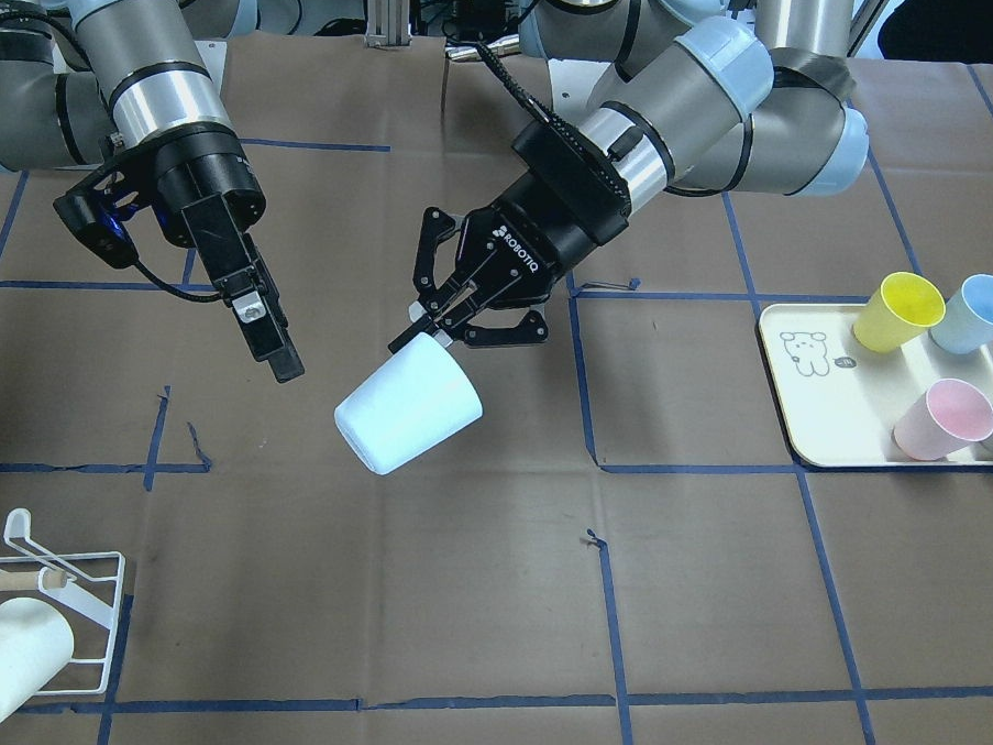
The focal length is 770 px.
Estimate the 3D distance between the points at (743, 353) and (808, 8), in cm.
44.0
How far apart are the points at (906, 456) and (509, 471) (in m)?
0.459
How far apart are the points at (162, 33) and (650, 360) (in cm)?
64.9
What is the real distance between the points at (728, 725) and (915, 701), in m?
0.195
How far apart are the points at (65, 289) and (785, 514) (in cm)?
89.1
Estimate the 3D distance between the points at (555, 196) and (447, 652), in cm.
47.5
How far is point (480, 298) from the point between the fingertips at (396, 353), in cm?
7.3
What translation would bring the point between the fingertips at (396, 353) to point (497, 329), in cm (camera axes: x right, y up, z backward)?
7.2, 1.7, 1.3
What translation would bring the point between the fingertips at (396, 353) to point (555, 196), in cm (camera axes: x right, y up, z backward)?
11.1, 10.7, 3.1
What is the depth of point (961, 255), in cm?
104.3
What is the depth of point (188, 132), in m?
0.524
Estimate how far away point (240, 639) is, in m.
0.756
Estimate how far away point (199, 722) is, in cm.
71.7
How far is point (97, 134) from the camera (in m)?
0.627
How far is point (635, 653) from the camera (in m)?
0.769
